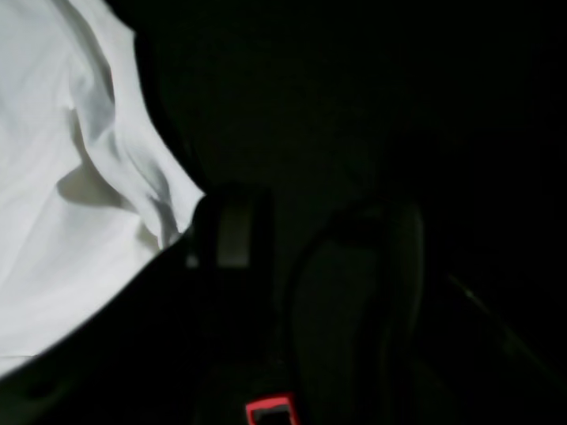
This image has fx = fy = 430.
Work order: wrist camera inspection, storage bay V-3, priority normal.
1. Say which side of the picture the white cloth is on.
the left side
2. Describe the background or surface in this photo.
a very dark, nearly black surface
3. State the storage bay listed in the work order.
V-3
4. Kindly provide the distance between the point at 17,196 and the point at 274,416. Roughly is fine.
~22 centimeters
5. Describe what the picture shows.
A crumpled white cloth lies at the left of a very dark scene, with dark, blurry gripper-like shapes in front and a small red-edged object at the bottom.
6. Less than 10 centimeters between the lens and the point at 274,416?
No.
